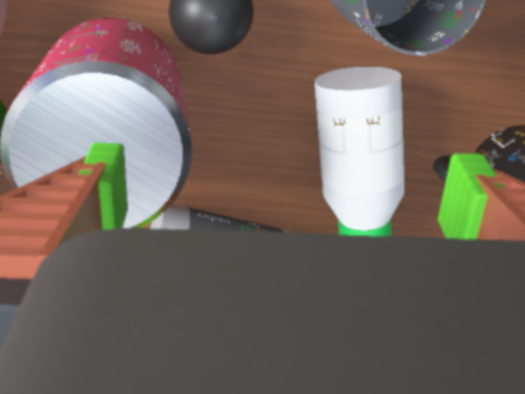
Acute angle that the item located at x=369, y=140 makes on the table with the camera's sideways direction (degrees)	84 deg
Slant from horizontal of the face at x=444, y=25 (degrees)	90 deg
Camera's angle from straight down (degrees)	27 deg
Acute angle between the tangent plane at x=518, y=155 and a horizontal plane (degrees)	85 deg
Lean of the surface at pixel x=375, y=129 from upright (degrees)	86 deg
